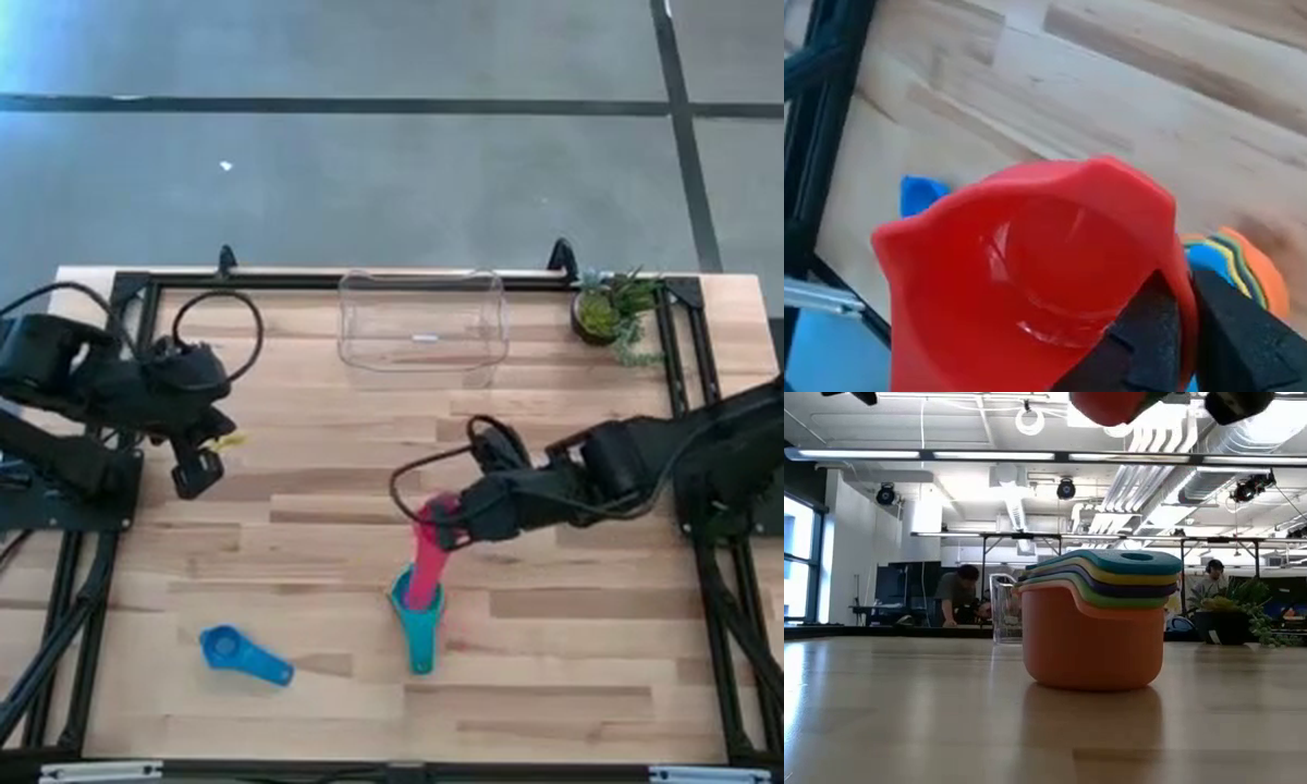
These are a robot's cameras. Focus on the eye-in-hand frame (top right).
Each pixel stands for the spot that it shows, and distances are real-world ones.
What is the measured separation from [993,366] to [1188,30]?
0.268m

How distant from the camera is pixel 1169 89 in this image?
327 millimetres

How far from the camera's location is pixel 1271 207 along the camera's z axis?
283 mm

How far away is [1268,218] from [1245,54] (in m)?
0.102

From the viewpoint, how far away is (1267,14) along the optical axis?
28.4 centimetres

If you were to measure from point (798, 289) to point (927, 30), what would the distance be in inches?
11.41

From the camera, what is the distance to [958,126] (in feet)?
1.510

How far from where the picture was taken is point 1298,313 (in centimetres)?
27.3

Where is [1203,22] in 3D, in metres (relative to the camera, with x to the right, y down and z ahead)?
(0.101, -0.111, 0.311)

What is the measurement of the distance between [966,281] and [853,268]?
48.3 centimetres

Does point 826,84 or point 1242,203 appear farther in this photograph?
point 826,84

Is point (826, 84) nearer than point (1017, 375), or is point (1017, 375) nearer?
point (1017, 375)

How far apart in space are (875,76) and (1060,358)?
18.77 inches

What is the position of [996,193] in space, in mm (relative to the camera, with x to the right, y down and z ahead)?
(-9, 0, 107)

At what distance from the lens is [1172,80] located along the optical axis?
325mm

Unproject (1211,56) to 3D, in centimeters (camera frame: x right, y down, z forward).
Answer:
(10.5, -8.8, 30.7)

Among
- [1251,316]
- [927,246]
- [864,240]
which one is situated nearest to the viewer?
[1251,316]

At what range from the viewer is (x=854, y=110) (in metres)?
0.563

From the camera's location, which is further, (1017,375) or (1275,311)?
(1275,311)

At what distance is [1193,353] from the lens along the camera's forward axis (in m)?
0.086

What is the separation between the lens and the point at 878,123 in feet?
1.762

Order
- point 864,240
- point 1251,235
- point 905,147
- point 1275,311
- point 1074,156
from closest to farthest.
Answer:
point 1275,311 → point 1251,235 → point 1074,156 → point 905,147 → point 864,240

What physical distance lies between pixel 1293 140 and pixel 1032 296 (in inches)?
8.46
